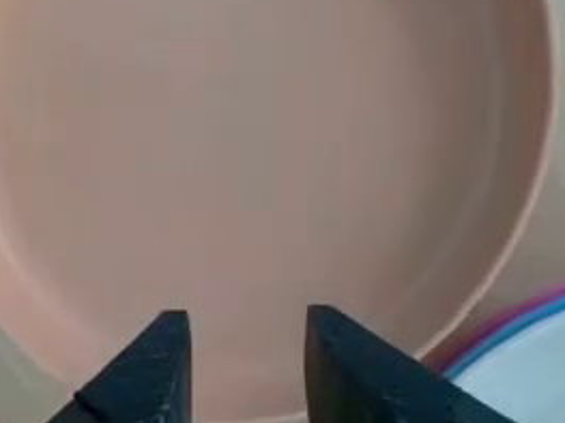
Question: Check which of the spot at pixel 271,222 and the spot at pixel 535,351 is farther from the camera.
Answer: the spot at pixel 271,222

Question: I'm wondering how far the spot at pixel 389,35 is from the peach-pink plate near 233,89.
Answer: 2.1 in

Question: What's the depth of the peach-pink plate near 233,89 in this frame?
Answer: 9.0 in

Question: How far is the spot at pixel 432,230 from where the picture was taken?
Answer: 7.8 in

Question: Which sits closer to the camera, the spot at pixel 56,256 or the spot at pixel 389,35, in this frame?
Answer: the spot at pixel 389,35

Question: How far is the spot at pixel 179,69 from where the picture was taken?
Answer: 9.2 in

